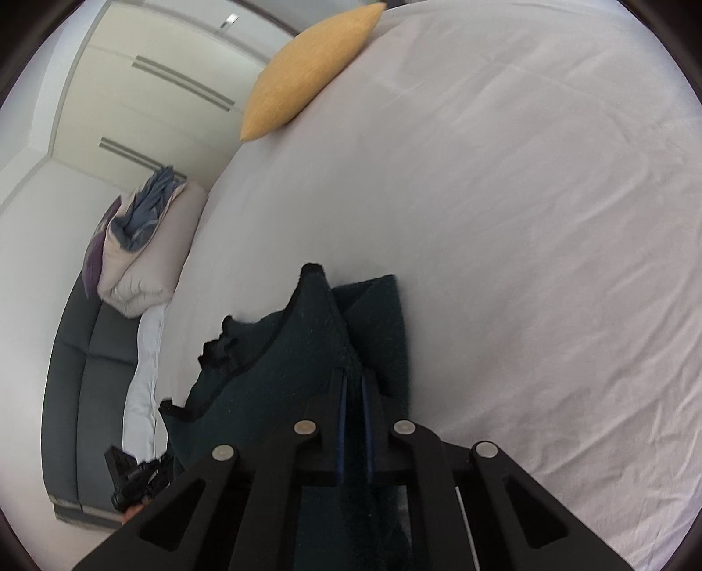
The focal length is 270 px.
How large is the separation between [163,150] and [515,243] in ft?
8.363

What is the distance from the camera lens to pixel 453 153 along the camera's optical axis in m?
0.145

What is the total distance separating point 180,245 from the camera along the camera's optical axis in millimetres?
1059

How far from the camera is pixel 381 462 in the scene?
6.6 cm

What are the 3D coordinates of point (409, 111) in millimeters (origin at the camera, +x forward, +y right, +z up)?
(192, 53, 169)

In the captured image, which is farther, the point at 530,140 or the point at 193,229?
the point at 193,229

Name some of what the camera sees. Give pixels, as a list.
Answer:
- yellow cushion [307, 70]
- grey sofa [84, 395]

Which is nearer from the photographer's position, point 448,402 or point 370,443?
point 370,443

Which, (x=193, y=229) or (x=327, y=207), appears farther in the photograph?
(x=193, y=229)

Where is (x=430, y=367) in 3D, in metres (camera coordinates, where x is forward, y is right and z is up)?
(0.119, 0.038, -0.030)

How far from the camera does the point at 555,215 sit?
0.091 meters

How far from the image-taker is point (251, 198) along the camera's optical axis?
472 mm

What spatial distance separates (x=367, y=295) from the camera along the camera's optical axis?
0.152 meters

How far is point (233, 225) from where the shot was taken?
1.644 ft

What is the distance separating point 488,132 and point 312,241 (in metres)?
0.168

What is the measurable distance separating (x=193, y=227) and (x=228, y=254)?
929 mm

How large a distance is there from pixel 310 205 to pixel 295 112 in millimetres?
370

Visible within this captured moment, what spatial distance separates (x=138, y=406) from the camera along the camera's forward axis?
83.3cm
